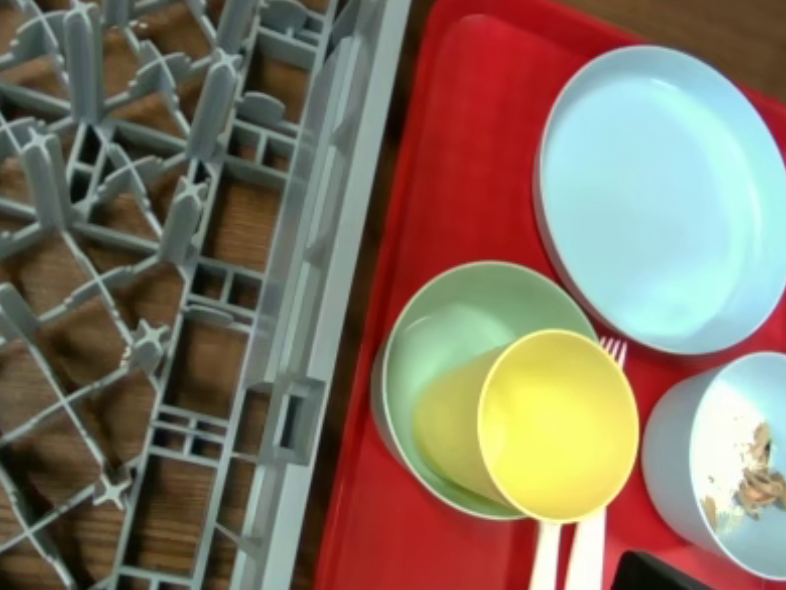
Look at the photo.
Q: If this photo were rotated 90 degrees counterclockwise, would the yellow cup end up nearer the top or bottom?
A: Top
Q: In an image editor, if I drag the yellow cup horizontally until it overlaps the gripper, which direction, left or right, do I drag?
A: Left
